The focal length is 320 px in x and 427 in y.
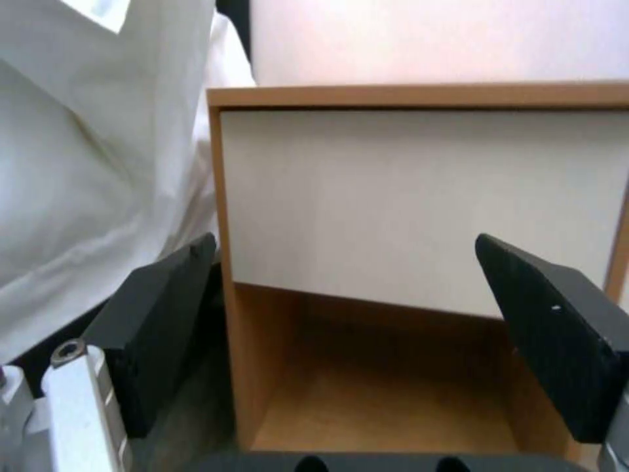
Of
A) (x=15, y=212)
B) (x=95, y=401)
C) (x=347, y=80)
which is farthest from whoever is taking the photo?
(x=347, y=80)

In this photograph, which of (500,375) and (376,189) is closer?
(376,189)

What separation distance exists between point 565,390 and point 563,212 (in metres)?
0.239

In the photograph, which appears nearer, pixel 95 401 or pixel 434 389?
pixel 95 401

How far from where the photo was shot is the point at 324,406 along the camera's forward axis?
511 mm

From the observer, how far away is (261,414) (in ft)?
1.575

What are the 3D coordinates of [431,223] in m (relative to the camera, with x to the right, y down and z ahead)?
(0.108, -0.008, 0.298)

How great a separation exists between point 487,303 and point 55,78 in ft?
1.150

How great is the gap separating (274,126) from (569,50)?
49.7 cm

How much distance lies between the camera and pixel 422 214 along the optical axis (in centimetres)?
29.8

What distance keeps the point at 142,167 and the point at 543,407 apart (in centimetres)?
46.8

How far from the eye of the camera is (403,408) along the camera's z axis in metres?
0.502

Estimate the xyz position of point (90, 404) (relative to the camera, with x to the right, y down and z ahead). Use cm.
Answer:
(-4.5, 2.5, 6.3)

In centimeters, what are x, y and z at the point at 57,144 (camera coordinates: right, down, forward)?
(-14.9, -3.9, 18.3)

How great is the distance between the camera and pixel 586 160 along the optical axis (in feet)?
0.830

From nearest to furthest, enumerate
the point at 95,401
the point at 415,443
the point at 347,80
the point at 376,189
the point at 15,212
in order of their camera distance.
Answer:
the point at 95,401, the point at 15,212, the point at 376,189, the point at 415,443, the point at 347,80

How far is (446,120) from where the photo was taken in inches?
10.65

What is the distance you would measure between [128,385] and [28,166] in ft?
0.511

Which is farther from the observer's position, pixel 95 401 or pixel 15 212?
pixel 15 212

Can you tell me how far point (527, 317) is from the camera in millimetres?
96

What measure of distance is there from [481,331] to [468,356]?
0.163 ft

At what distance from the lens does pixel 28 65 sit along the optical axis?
160mm

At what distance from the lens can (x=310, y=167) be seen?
0.314m
